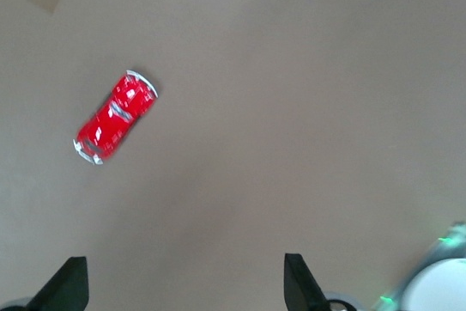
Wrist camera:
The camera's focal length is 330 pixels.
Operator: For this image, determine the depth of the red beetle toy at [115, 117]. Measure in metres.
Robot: 0.378
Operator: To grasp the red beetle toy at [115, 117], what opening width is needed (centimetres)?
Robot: 4.1
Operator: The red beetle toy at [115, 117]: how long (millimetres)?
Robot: 122
